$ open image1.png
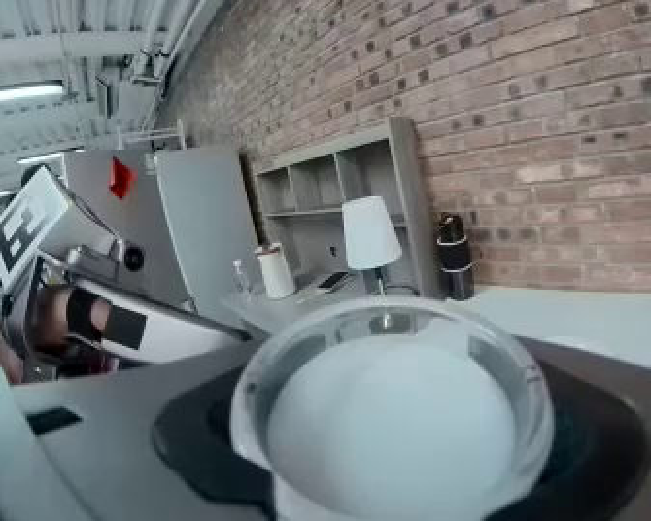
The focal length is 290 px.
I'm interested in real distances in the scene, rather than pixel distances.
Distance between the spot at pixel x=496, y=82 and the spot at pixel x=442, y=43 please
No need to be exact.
About 215 mm

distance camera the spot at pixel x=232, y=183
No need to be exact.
About 1773 mm

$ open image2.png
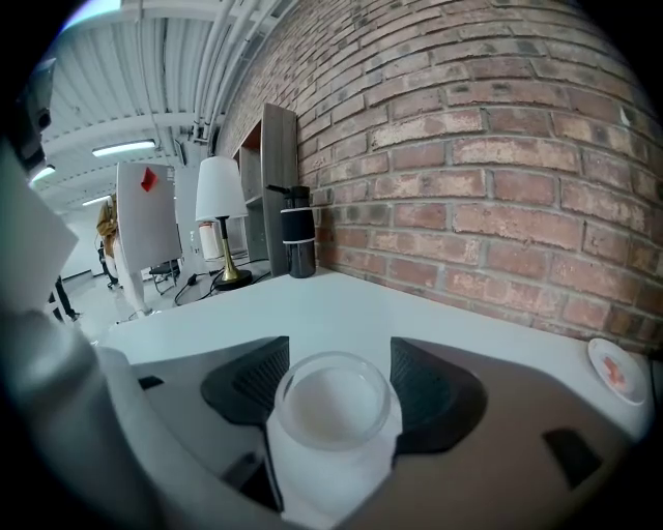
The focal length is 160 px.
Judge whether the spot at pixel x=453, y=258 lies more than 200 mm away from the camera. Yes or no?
Yes

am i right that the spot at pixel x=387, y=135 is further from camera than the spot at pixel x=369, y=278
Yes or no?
No

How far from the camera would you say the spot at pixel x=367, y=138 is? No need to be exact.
About 307 mm

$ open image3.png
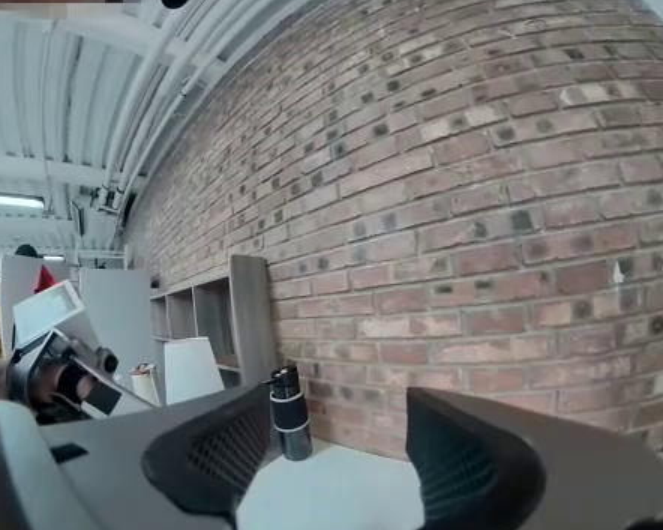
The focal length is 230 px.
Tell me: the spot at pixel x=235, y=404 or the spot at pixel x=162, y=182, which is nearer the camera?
The spot at pixel x=235, y=404

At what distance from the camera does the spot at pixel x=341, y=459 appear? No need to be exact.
About 468 mm

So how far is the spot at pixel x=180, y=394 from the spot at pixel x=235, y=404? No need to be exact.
About 535 mm

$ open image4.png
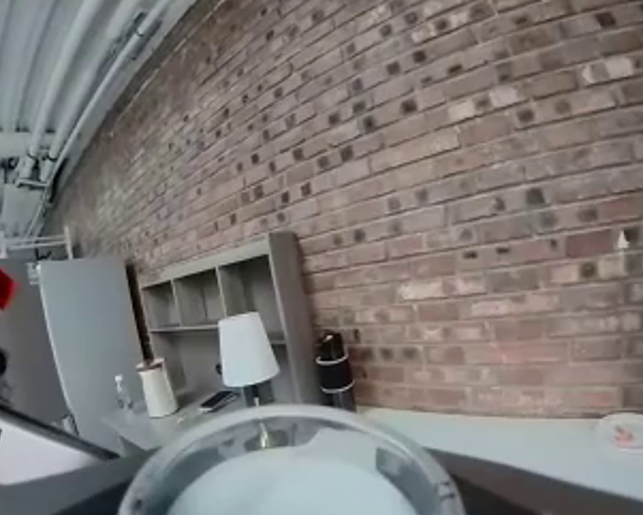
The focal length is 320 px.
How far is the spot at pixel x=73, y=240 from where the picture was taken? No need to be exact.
About 2595 mm

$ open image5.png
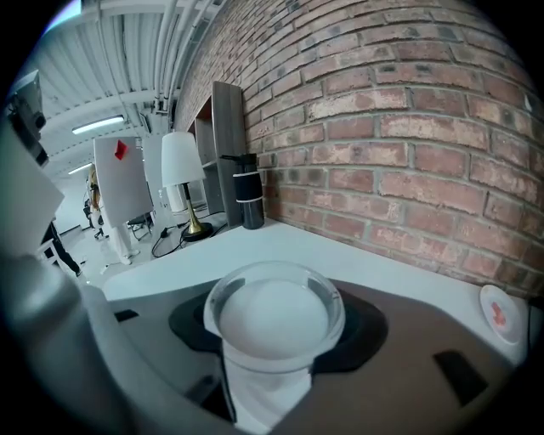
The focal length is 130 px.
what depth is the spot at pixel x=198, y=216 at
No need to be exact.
About 691 mm

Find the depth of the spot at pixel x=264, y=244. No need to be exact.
About 356 mm

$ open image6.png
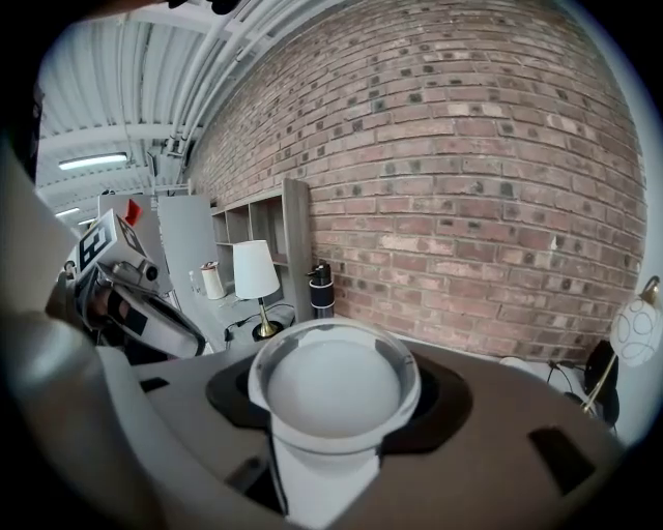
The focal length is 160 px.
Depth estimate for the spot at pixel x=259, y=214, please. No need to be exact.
About 706 mm

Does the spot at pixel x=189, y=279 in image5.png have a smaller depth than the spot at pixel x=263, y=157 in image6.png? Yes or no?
Yes

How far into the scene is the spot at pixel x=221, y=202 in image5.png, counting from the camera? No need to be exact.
About 723 mm

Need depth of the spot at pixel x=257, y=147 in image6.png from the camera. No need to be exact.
About 763 mm

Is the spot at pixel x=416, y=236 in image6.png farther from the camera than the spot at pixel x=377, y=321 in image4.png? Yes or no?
No

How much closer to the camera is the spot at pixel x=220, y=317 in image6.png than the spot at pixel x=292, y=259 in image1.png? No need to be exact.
939 mm

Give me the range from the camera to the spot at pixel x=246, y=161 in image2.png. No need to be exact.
About 578 mm

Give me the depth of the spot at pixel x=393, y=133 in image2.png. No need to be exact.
About 263 mm

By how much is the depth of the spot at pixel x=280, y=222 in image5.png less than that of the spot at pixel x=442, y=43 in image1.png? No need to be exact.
172 mm

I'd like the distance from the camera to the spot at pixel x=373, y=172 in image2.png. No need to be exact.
About 323 mm

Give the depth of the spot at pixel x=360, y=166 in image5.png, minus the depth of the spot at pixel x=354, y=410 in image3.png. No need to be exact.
-280 mm

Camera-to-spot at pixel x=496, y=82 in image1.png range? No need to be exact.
About 595 mm

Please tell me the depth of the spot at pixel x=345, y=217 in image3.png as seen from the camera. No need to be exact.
About 562 mm

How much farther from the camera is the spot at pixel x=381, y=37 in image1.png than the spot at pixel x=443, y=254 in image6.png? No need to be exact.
396 mm

